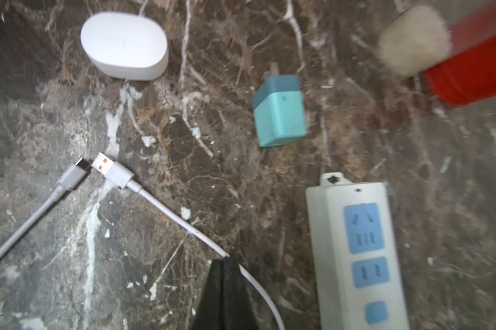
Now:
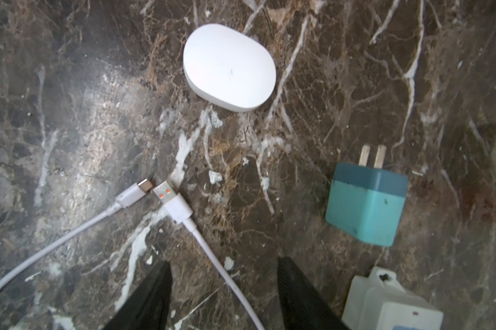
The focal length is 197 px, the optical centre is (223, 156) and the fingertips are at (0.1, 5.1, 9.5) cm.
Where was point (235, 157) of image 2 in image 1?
[162, 119]
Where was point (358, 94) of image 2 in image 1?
[251, 40]
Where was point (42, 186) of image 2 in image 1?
out of view
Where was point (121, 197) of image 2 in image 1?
[61, 179]
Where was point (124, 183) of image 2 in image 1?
[63, 170]
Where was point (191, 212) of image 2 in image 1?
[132, 174]
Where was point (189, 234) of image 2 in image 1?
[139, 197]
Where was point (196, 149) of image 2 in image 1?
[124, 122]
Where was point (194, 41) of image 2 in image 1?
[87, 29]
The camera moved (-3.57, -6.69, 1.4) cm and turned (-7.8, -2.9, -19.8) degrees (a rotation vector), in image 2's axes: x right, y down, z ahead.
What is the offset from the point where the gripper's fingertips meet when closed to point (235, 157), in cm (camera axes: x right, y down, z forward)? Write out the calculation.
In image 1: (162, 119)
Lens distortion: small
With the camera's turn undone = (162, 119) rotated by (7.8, 2.9, 19.8) degrees = (191, 74)
Parallax in y = 74 - 157 = -83 px
Pixels from centre = 74 - 156 = -82 px
Depth = (focal length * move down - pixels from centre * move ahead) / parallax = (197 * (-6.69) - (-82) * 1.4) / (-83) = (-1317.93 - (-114.8)) / (-83) = -1203.13 / (-83) = 14.5 cm
Right of the camera = (x - centre x) * depth / focal length = (235 - 223) * 14.5 / 197 = 0.9 cm
Down from the camera = (y - centre y) * depth / focal length = (157 - 156) * 14.5 / 197 = 0.1 cm
Offset = (right, down, depth) - fingertips = (0.9, 0.1, 14.5) - (0.1, 5.1, 9.5) = (0.8, -5.0, 5.0) cm
Between the fingers? no
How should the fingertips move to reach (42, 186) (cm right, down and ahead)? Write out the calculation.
In image 1: out of view, so can't triangulate
Depth: about 12.7 cm
Right of the camera = (x - centre x) * depth / focal length = (42 - 223) * 12.7 / 197 = -11.7 cm
Down from the camera = (y - centre y) * depth / focal length = (186 - 156) * 12.7 / 197 = 1.9 cm
Offset = (right, down, depth) - fingertips = (-11.7, 1.9, 12.7) - (0.1, 5.1, 9.5) = (-11.8, -3.2, 3.2) cm
Between the fingers? no
